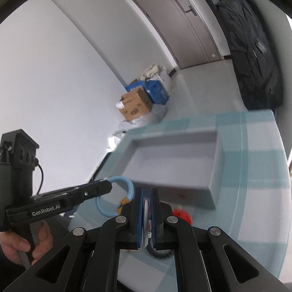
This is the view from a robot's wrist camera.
Q1. Which one is farther, camera-wise: the spot at x=123, y=242 or the spot at x=108, y=85?
A1. spot at x=108, y=85

Q2. For the spot at x=116, y=85 and the spot at x=125, y=150, which is farther from the camera?
A2. spot at x=116, y=85

Q3. How far is it from the spot at x=108, y=85 over to the spot at x=123, y=242? Use m.
A3. 1.41

Q4. Give the 3D distance separating the spot at x=115, y=101 and the spot at x=125, y=150. Use m.
A4. 1.17

